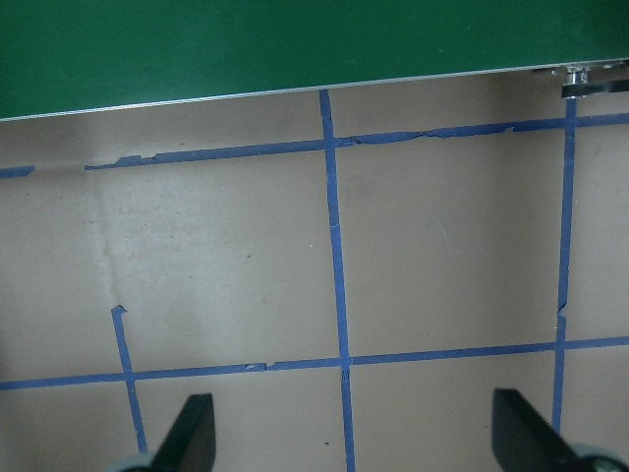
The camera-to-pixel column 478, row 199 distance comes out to 464 mm.
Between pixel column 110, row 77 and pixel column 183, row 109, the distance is 84 mm.
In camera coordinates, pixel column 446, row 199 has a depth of 465 mm.
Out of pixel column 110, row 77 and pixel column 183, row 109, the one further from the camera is pixel column 183, row 109.
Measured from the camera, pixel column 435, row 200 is 465 mm away.
